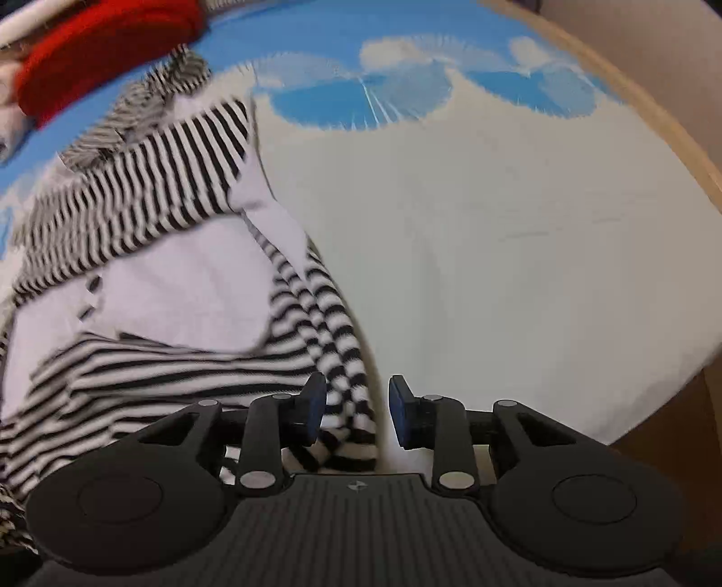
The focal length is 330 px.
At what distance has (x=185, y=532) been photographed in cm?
4.0

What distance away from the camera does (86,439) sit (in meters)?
0.200

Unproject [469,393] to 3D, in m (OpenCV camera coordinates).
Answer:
(0.076, 0.062, 0.219)

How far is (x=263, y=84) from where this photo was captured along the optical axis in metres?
0.429

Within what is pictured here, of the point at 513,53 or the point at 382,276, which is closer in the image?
the point at 382,276

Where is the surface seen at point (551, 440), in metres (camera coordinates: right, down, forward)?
(0.049, 0.035, 0.071)

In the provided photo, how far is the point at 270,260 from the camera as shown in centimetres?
27.3

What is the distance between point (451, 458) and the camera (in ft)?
0.214

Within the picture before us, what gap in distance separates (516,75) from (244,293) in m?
0.528

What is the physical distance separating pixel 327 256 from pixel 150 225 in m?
0.196

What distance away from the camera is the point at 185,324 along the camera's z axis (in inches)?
9.64

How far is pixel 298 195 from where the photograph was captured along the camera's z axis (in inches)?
12.19

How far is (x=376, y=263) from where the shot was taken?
0.886 feet

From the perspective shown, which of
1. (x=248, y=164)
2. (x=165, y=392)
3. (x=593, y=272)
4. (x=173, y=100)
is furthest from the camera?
(x=173, y=100)

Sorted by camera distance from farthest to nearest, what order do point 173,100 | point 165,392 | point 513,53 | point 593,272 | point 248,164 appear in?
point 513,53 > point 173,100 > point 248,164 > point 593,272 > point 165,392

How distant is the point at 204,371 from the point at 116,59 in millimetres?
901

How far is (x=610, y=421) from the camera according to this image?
0.650ft

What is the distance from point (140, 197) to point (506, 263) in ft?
1.268

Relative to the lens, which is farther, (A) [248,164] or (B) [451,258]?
(A) [248,164]

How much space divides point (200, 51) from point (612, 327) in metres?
0.894

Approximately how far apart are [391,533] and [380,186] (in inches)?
11.90

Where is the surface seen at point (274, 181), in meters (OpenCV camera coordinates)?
(-0.086, -0.123, 0.322)

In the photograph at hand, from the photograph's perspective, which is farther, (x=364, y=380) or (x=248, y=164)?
(x=248, y=164)
